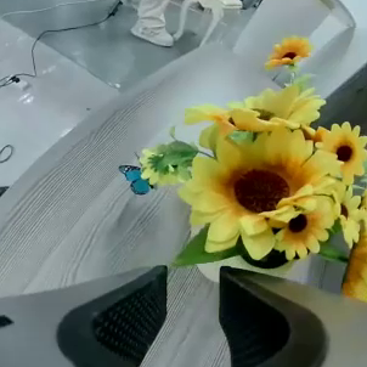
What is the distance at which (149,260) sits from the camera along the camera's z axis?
0.19m

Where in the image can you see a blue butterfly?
[131, 178]

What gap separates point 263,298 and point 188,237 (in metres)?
0.14

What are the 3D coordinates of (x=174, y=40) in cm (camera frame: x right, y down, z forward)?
(-7.6, -98.4, 107.8)

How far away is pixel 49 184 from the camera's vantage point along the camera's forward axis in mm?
185

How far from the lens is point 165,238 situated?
0.20m

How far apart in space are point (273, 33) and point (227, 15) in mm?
453

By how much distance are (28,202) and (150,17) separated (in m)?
1.26

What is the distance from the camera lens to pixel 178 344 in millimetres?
161

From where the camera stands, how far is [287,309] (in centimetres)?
5.8

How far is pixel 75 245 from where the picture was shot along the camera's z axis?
0.563 feet

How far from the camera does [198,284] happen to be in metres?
0.19

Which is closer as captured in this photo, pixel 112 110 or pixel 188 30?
pixel 112 110

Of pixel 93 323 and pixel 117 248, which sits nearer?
pixel 93 323

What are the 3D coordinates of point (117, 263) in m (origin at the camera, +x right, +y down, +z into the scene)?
(-0.070, 0.083, 0.178)

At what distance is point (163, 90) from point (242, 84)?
203mm

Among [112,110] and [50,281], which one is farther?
[112,110]

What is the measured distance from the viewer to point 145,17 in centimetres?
88.9
